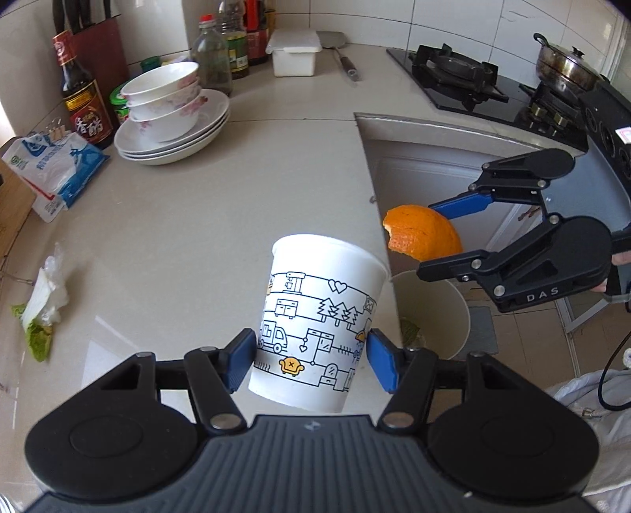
The depth at the paper cup at [320, 328] is 12.9 cm.
Checking the surface at [126, 377] against the surface at [415, 71], the farther from the camera turns out to be the surface at [415, 71].
Relative to the camera, the surface at [129, 221] sits at a depth of 30.2 cm.
The range from the camera to the surface at [368, 24] is 68.3 cm.
Comparing how far the surface at [500, 290] and the surface at [108, 332] are from the camera, the farther is the surface at [108, 332].
The surface at [411, 33] appears at a camera distance of 69.5 cm.
